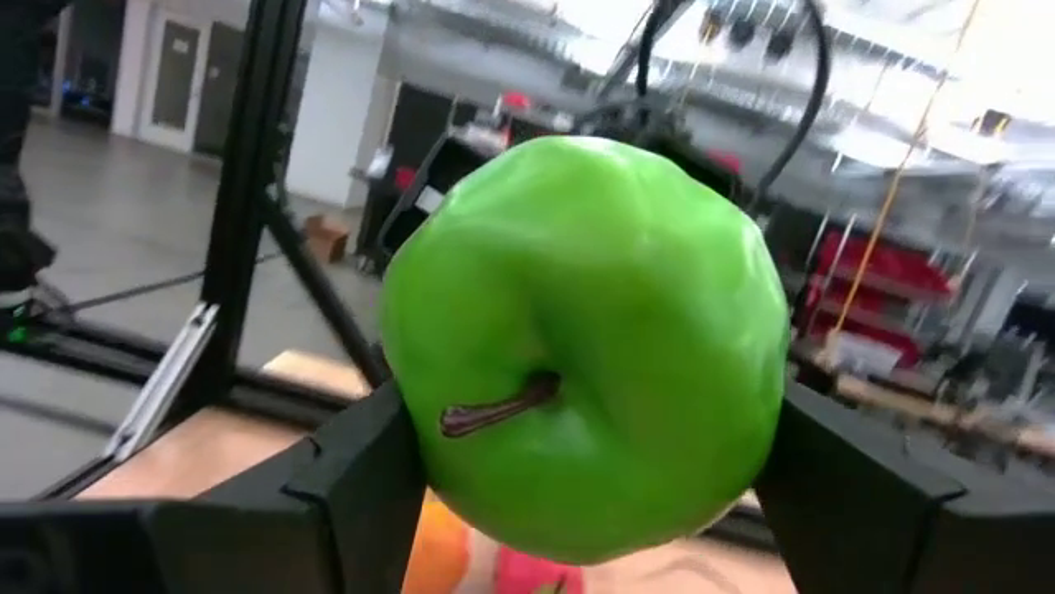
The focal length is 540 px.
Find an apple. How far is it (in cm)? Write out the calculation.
Pixel: (587, 372)
Endpoints: (404, 401), (781, 285)
Span in pixels = sqrt((781 - 404)**2 + (401 - 285)**2) = 394 px
Actual span ~ 6.3 cm
Depth = focal length * actual span / span in pixels = 540 * 6.3 / 394 = 8.6 cm
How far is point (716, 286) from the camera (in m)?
0.077
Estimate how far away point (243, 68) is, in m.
0.475
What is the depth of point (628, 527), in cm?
8.1
